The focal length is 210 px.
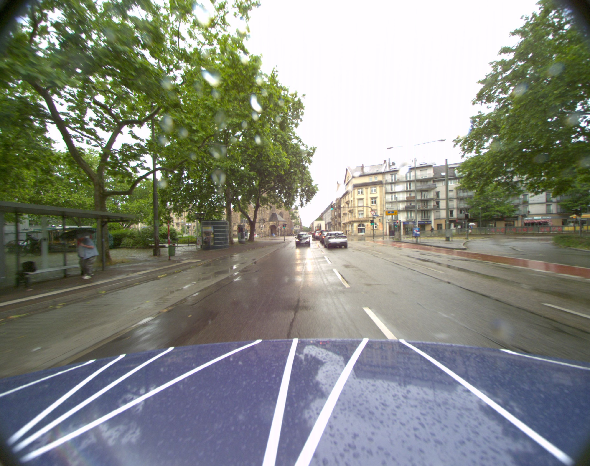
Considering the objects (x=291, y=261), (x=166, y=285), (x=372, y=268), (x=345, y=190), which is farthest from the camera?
(x=345, y=190)

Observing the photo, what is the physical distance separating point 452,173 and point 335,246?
5936 cm

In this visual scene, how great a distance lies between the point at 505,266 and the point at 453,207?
2374 inches

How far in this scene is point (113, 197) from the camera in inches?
434

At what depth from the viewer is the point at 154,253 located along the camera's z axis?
18363 millimetres

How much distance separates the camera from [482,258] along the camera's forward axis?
11.1 metres

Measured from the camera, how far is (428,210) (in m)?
58.2

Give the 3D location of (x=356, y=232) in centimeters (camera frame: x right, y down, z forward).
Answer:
(1894, -97, 6502)

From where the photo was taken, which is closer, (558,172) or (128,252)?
(558,172)

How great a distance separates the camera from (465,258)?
11155 millimetres

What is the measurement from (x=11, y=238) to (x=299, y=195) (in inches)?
1249

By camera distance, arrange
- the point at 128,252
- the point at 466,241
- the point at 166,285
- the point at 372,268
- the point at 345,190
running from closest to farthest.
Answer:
the point at 166,285 < the point at 372,268 < the point at 128,252 < the point at 466,241 < the point at 345,190

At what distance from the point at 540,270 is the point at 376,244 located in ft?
51.2

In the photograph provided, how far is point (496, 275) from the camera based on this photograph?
7158 mm

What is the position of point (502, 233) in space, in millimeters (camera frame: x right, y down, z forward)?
(33488, -295, 33542)

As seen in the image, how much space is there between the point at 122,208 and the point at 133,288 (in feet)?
173

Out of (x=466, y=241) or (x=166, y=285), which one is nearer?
(x=166, y=285)

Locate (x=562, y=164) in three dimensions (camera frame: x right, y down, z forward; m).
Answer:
(18.24, -4.85, 14.20)

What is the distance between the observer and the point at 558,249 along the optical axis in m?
15.5

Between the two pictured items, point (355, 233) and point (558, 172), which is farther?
point (355, 233)

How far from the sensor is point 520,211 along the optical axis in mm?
49989

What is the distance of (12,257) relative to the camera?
21.5 ft

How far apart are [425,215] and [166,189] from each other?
6180 centimetres
